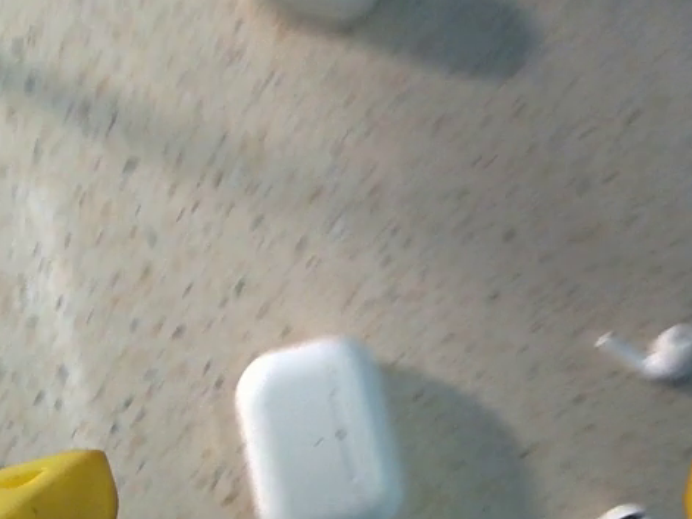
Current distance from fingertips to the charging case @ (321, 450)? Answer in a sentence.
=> The charging case @ (321, 450) is located 0.080 m from the end effector's fingertips.
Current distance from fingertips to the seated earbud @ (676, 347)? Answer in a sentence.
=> The seated earbud @ (676, 347) is located 0.133 m from the end effector's fingertips.
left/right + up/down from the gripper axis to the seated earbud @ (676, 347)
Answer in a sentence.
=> The in-plane displacement from the gripper axis to the seated earbud @ (676, 347) amounts to 0.092 m right and 0.035 m down.
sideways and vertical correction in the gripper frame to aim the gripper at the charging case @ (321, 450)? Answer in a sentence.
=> To line the gripper up with the charging case @ (321, 450) in its own frame, it should move 0.022 m left and 0.051 m down.
